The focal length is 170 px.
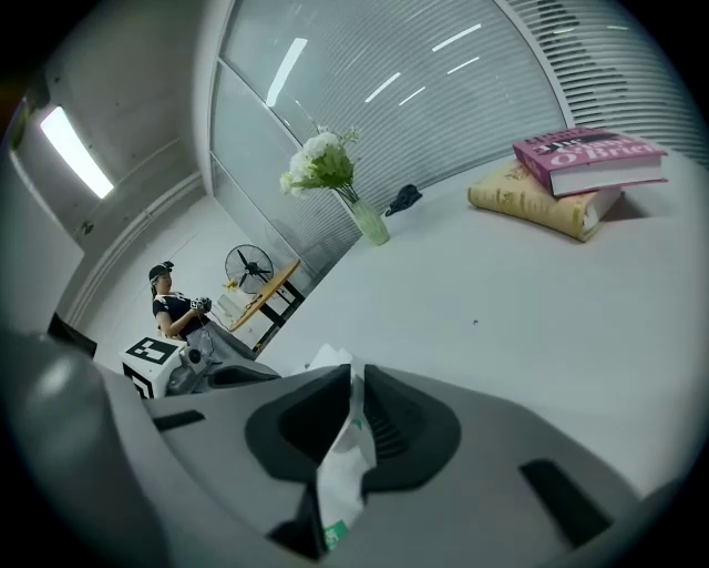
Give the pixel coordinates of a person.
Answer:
[178, 311]

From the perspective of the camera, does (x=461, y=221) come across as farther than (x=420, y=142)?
No

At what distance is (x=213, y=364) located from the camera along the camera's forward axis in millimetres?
173

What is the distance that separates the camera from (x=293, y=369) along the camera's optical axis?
257mm

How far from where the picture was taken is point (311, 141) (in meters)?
0.249

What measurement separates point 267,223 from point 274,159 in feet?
3.009

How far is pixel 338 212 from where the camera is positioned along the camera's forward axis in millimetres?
1074

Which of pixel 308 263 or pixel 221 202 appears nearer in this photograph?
pixel 308 263

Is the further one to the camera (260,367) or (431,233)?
(431,233)

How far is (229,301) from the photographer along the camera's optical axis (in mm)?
1292

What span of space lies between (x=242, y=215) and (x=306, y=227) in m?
1.432

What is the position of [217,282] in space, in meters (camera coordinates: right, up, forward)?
(-2.263, 0.029, 2.252)

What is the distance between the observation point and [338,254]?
4.775ft

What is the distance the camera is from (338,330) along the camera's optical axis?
0.873 ft

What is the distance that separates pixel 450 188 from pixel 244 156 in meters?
1.659

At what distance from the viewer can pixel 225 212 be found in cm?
231.2

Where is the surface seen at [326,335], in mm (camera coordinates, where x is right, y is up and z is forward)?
(-53, -88, 277)

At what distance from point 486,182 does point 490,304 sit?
23.7 centimetres
